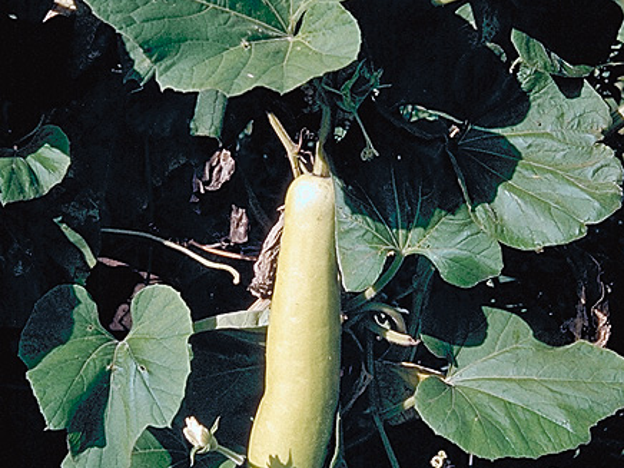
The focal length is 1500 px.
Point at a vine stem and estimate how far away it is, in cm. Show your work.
Pixel: (179, 249)
Opposite edges: (102, 229), (239, 274)
Span in the image = √((239 − 102)² + (274 − 229)²) = 144 px
True span ≈ 15.1 cm
Depth = focal length × true span / span in the image = 1500 × 15.1 / 144 = 157.3 cm
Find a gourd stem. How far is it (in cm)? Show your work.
Pixel: (321, 143)
Opposite edges: (321, 176), (325, 103)
Span in the image = √((325 − 321)² + (176 − 103)²) = 73 px
True span ≈ 6.7 cm
Depth = focal length × true span / span in the image = 1500 × 6.7 / 73 = 137.7 cm
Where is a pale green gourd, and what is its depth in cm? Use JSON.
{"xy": [298, 367], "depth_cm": 136.6}
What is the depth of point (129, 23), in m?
1.225
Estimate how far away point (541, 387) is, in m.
1.432
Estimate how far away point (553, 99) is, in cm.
141.0
